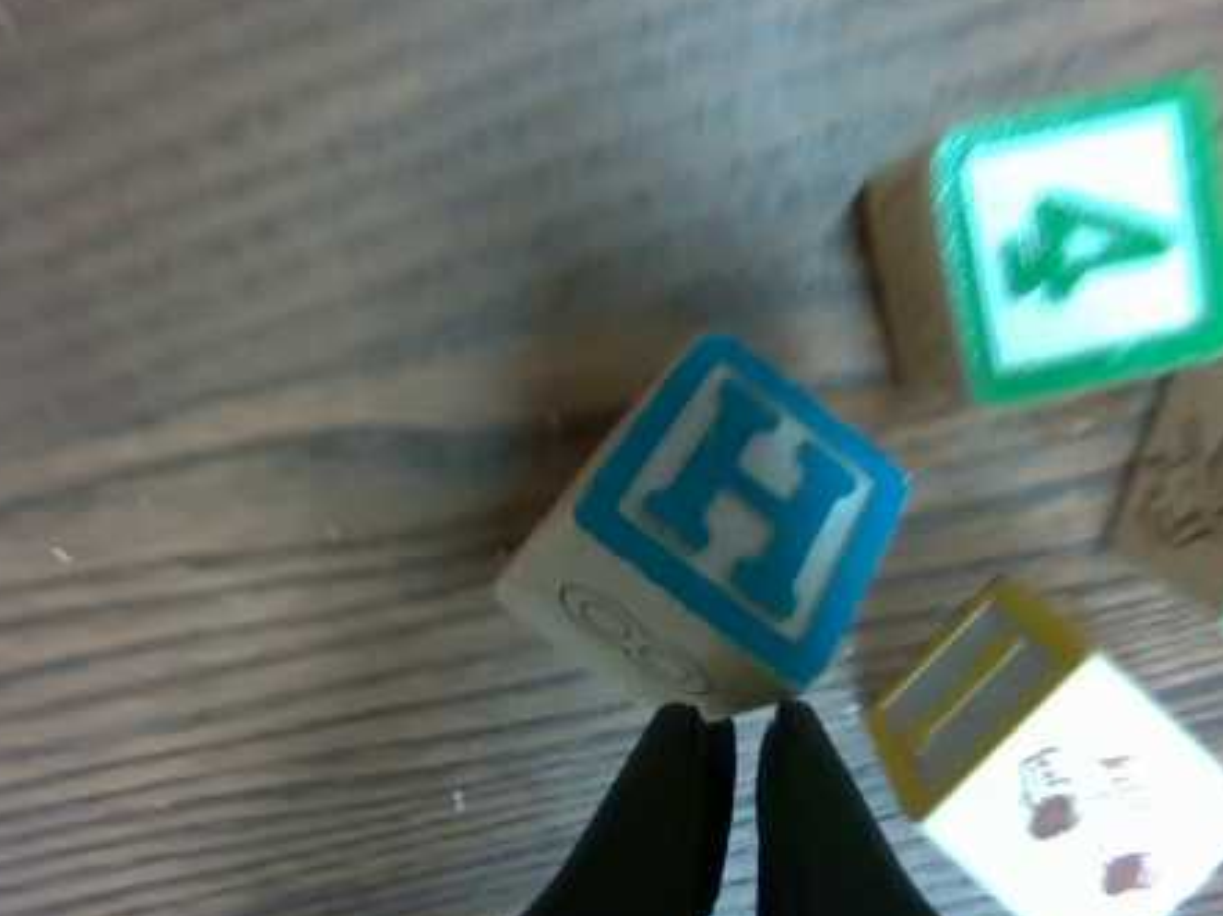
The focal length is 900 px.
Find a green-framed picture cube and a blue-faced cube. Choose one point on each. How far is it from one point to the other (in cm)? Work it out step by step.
Green-framed picture cube: at (1050, 217), depth ≈ 9.2 cm
Blue-faced cube: at (693, 568), depth ≈ 8.6 cm
Gap across the image ≈ 5.0 cm
Depth gap = 9.2 − 8.6 = 0.6 cm
Total distance = √(gap across the image² + depth gap²) = √(5.0² + 0.6²) = 5.0 cm
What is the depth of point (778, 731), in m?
0.082
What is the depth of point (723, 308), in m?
0.122
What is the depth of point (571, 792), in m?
0.132
